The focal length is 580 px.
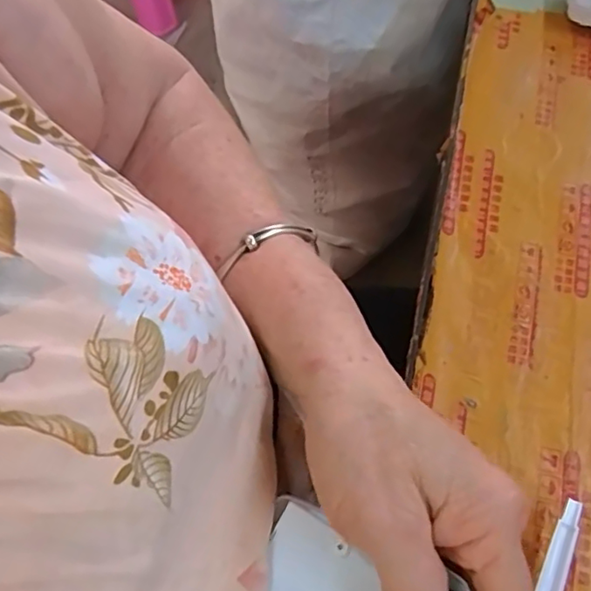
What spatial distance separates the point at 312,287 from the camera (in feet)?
0.80

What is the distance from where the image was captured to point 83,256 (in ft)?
0.57

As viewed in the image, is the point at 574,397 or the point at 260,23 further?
the point at 260,23

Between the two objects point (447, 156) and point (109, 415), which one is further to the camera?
point (447, 156)

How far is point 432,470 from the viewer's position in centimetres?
19.3

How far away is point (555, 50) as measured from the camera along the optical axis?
40.1 cm

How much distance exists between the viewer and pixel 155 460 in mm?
184

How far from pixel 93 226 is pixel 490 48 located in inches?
13.61

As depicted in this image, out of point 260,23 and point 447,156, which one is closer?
point 447,156

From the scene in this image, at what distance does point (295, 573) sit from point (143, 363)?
11.5 centimetres

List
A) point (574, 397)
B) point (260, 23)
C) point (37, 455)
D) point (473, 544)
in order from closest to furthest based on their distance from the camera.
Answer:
point (37, 455)
point (473, 544)
point (574, 397)
point (260, 23)

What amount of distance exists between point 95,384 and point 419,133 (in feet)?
2.30

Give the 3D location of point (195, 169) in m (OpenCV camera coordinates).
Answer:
(-0.046, -0.060, 0.286)

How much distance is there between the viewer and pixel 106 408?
0.547 ft

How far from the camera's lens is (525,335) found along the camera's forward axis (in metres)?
0.31

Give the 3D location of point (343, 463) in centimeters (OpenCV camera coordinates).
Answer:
(1.8, 6.0, 20.2)

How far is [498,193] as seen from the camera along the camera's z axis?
0.35 meters

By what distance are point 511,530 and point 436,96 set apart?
2.051ft

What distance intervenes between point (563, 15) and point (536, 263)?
0.21 m

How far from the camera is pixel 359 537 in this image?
0.20 m

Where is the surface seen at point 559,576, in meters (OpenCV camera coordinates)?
(0.120, 0.128, 0.246)

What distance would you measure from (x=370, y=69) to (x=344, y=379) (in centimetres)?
47.6

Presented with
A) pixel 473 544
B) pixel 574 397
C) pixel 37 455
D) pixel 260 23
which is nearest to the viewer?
pixel 37 455
